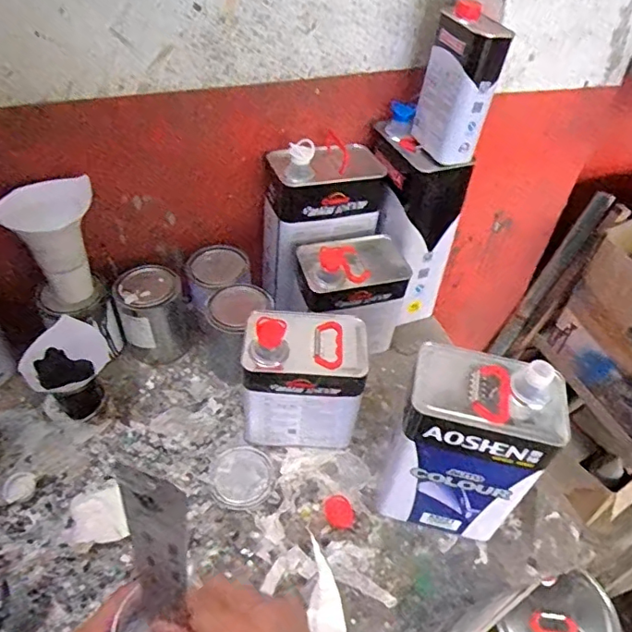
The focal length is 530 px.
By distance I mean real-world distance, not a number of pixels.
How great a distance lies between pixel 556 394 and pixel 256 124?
57.9cm

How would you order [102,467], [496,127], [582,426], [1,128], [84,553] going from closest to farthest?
[1,128]
[84,553]
[102,467]
[496,127]
[582,426]

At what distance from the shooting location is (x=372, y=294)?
0.828 m

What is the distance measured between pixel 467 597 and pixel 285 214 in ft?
1.958

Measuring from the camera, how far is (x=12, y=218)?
2.398ft

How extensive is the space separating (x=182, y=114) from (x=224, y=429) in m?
0.471

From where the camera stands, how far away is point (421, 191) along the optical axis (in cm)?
85.5

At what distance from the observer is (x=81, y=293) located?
0.819m

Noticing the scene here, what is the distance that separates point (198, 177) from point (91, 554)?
1.884ft

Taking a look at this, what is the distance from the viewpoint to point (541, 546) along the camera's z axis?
74.0 cm

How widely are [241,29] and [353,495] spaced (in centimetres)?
65.7

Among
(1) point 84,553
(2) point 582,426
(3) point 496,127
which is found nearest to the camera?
(1) point 84,553

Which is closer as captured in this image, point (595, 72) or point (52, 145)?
point (52, 145)

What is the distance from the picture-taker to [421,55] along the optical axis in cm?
83.2

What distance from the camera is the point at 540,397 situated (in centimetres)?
59.1

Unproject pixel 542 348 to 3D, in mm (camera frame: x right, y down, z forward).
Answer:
(513, 74, 1209)

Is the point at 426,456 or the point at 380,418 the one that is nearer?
the point at 426,456

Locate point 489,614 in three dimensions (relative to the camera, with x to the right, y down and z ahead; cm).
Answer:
(30.5, 52.6, 94.0)

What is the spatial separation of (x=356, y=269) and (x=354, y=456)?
0.289 metres

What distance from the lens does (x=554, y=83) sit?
2.648 feet

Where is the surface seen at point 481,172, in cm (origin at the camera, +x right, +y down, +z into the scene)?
(27.6, -23.9, 88.8)

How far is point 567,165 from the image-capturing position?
0.966 m

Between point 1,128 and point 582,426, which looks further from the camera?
point 582,426
